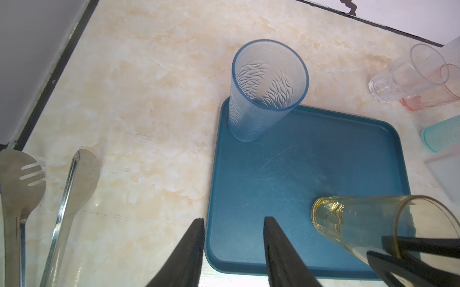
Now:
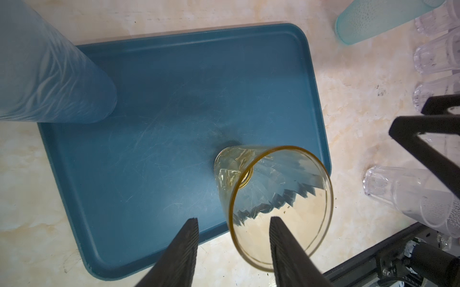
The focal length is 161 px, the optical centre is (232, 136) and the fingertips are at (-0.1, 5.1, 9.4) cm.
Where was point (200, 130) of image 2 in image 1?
[307, 174]
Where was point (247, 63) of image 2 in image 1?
[348, 139]
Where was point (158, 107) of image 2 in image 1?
[283, 146]
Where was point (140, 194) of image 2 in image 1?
[254, 204]
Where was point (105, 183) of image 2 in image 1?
[235, 185]
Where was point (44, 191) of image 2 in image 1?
[198, 174]
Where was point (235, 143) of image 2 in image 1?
[331, 196]
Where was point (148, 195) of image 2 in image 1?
[259, 208]
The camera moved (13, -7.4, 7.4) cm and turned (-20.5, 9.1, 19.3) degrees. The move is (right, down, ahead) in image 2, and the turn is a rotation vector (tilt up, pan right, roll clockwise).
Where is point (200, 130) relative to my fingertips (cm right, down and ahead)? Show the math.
Same point in image 1: (307, 174)
Lens distortion: small
With the camera's turn undone = (307, 174) rotated by (20.5, -9.1, -19.3) degrees = (277, 95)
Parallax in x = 277 - 200 = 77 px
Pixels from centre = 277 - 232 = 45 px
Depth = (focal length * move right - pixels from centre * move ahead) / parallax = (161 * 13 - 45 * 7.4) / 77 = (2093 - 333) / 77 = 1760 / 77 = 22.9 cm
Right of the camera = (x - centre x) * depth / focal length = (200 - 232) * 22.9 / 161 = -4.6 cm
Down from the camera = (y - centre y) * depth / focal length = (130 - 136) * 22.9 / 161 = -0.9 cm
From the fingertips = (right, down, depth) - fingertips = (-4.6, -0.9, 22.9) - (-0.1, 5.1, 9.4) = (-4.5, -6.0, 13.5) cm
Between the fingers? no
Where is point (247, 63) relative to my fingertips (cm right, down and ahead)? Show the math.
Same point in image 1: (348, 139)
Lens distortion: small
With the camera's turn undone = (348, 139) rotated by (20.5, -9.1, -19.3) degrees = (307, 47)
Parallax in x = 307 - 247 = 60 px
Pixels from centre = 307 - 232 = 75 px
Depth = (focal length * move right - pixels from centre * move ahead) / parallax = (161 * 13 - 75 * 7.4) / 60 = (2093 - 555) / 60 = 1538 / 60 = 25.6 cm
Right of the camera: about 2.4 cm
Down from the camera: about -10.9 cm
From the fingertips = (right, down, depth) - fingertips = (2.4, -10.9, 25.6) - (-0.1, 5.1, 9.4) = (2.5, -16.0, 16.2) cm
Between the fingers? no
